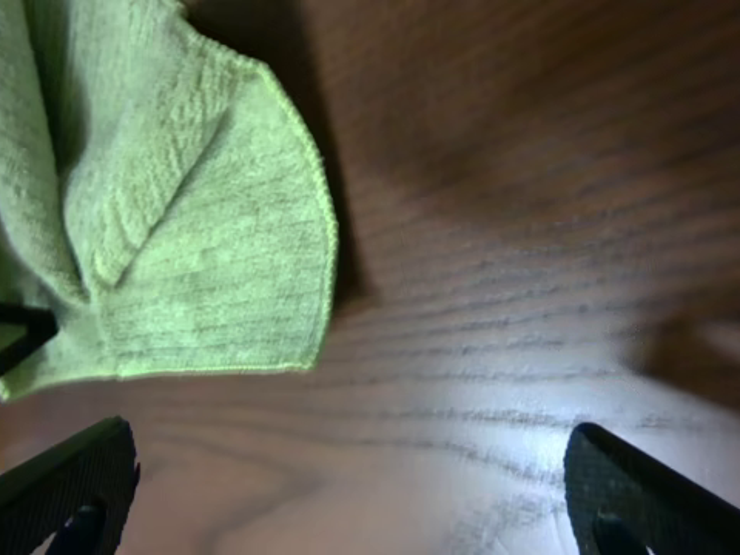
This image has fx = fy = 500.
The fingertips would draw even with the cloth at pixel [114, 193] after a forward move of 4.1 inches.
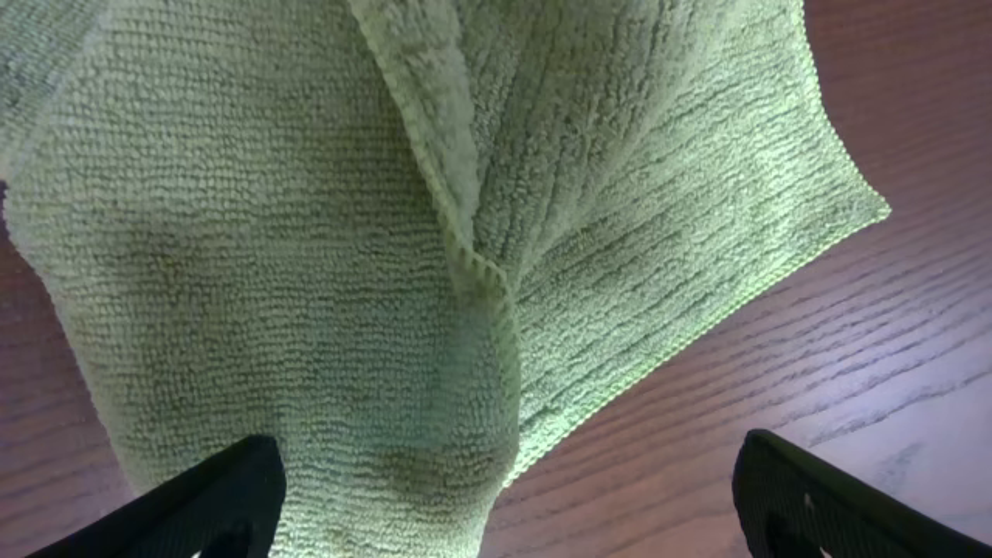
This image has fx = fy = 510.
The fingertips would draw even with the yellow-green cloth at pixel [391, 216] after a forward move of 1.3 inches.
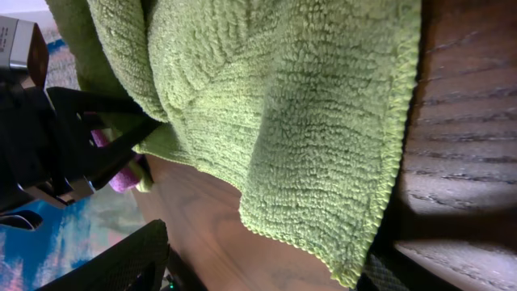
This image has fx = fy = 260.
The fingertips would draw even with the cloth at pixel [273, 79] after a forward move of 0.5 inches.
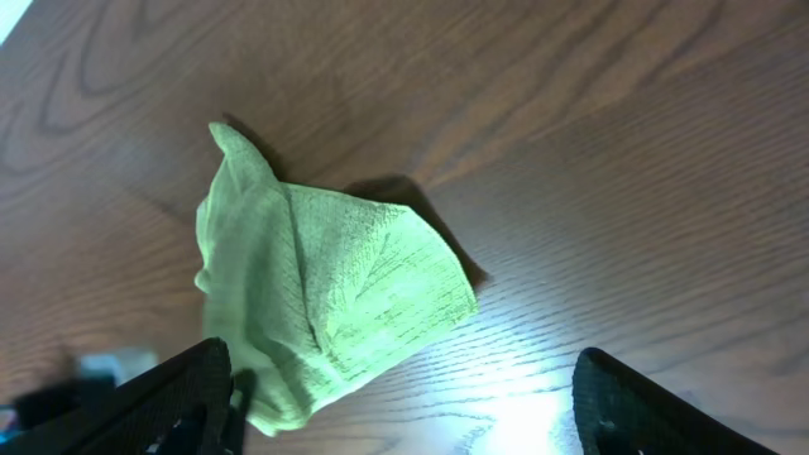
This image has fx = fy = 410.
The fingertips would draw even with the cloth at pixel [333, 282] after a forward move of 7.6 inches.
